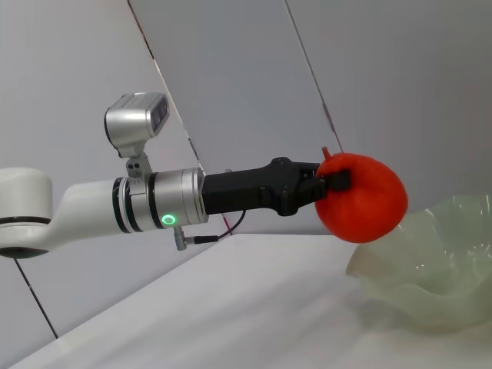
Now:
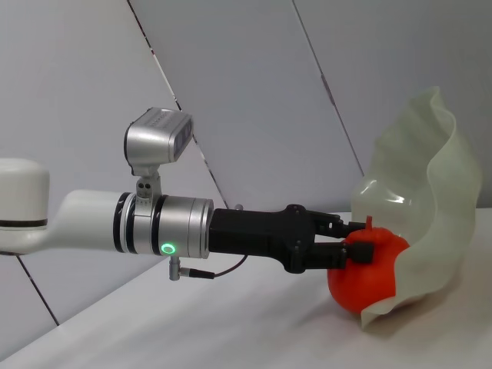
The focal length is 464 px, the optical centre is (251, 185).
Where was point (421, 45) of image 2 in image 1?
[419, 80]
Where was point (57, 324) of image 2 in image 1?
[56, 337]
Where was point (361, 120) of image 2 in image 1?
[360, 147]
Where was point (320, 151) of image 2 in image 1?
hidden
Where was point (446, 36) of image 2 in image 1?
[442, 73]
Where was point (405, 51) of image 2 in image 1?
[403, 84]
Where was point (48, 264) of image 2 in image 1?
[50, 277]
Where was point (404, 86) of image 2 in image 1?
[402, 117]
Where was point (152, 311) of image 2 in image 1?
[151, 327]
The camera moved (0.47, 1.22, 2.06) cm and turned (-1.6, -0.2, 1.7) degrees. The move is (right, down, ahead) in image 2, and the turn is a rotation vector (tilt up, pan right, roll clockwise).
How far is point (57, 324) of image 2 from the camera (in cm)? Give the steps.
In image 1: (56, 337)
Lens distortion: small
With the camera's turn undone = (56, 337) rotated by (1.6, 0.2, -1.7) degrees = (64, 328)
Parallax in x = 64 − 57 = 7 px, too small to triangulate
Depth by eye ≈ 82.1 cm
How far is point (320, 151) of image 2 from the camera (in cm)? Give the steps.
In image 1: hidden, so can't triangulate
Depth by eye ≈ 73.2 cm
